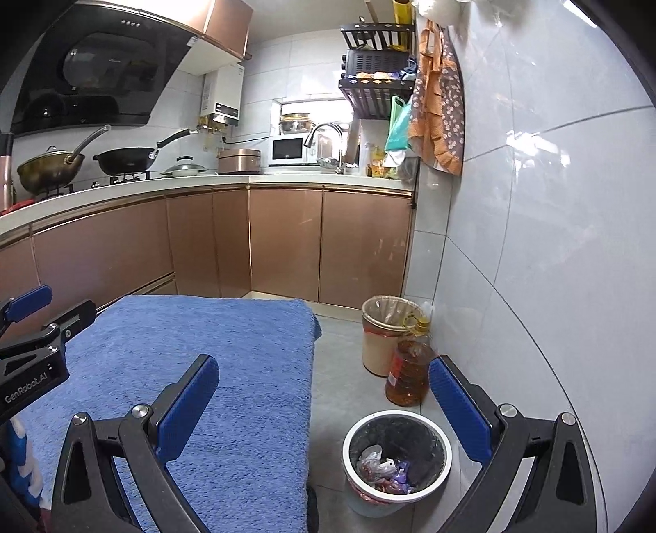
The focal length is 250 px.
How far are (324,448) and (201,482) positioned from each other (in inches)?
23.69

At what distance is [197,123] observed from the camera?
1373 mm

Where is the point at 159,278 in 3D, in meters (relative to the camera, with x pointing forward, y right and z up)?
(0.841, -0.649, 0.028)

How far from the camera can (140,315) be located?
0.513 m

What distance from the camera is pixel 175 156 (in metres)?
1.299

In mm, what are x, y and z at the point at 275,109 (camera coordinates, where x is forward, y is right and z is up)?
(1636, -393, 1407)

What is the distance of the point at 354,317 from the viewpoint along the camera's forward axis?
4.717ft

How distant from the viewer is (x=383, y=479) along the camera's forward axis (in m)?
0.456

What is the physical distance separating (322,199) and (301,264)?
1.247 ft

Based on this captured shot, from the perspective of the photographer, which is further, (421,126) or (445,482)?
(421,126)

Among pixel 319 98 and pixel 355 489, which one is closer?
pixel 355 489

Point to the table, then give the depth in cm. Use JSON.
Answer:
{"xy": [230, 369], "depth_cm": 39.2}

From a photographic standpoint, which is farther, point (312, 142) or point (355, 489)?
point (312, 142)

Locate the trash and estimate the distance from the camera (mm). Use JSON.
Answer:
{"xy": [381, 465], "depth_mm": 484}

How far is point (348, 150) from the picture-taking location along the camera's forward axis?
1.583m

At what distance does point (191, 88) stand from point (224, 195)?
3.365 feet

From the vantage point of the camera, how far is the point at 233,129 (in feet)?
5.670

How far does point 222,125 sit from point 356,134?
1.034m

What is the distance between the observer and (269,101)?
159.9 cm
